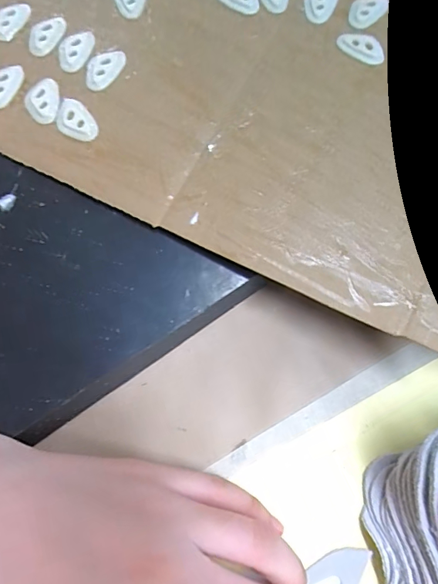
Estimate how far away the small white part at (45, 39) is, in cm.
22.6
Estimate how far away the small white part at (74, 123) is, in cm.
21.4
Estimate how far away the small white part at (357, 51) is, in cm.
22.5
